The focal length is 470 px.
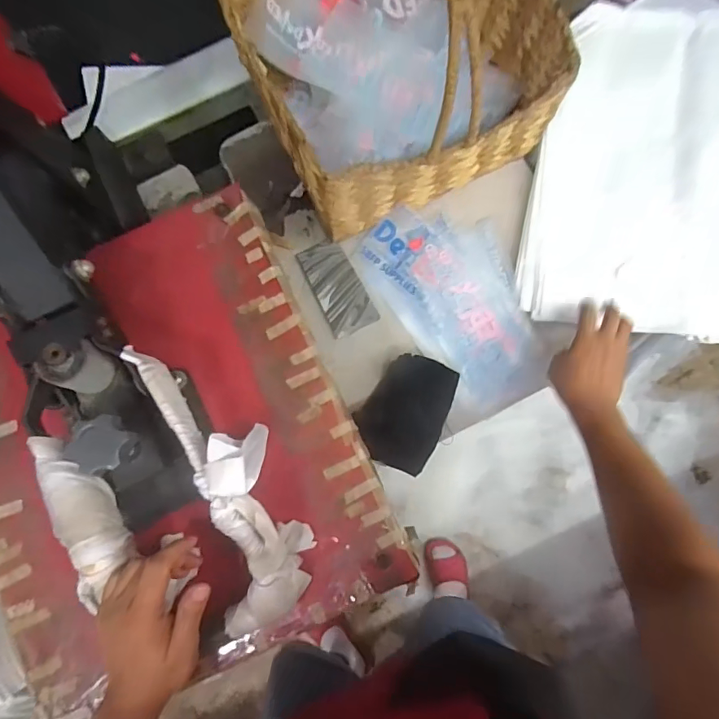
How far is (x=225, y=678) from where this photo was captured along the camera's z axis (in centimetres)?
127.8

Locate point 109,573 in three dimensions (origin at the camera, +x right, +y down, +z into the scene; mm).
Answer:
(-219, 193, 420)

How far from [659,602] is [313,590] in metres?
0.316

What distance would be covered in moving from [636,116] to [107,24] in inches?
30.82

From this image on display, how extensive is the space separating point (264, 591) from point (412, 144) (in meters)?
0.587

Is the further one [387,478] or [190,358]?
[387,478]

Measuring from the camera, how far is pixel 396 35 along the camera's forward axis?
0.720 m

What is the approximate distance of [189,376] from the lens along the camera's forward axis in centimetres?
52.7

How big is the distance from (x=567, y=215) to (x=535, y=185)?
0.064 m

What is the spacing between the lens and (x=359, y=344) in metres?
0.694

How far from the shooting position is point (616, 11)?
0.753m

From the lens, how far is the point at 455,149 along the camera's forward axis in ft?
2.036

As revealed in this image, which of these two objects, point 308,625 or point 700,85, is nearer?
point 308,625

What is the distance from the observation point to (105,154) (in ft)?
2.474

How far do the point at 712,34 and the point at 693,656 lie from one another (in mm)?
857

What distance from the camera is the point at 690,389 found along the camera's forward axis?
131.1cm

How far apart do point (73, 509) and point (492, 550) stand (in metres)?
1.124

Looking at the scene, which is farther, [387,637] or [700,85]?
[387,637]

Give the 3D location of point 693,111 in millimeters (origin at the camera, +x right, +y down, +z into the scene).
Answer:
(489, -353, 695)

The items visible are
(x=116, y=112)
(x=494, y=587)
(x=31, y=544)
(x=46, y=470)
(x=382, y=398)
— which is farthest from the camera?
(x=494, y=587)

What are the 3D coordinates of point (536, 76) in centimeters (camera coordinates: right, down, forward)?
(23.9, -36.7, 66.3)

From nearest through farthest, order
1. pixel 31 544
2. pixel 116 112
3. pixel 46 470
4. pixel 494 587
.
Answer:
pixel 46 470 → pixel 31 544 → pixel 116 112 → pixel 494 587

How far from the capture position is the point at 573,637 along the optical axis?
119.8 centimetres
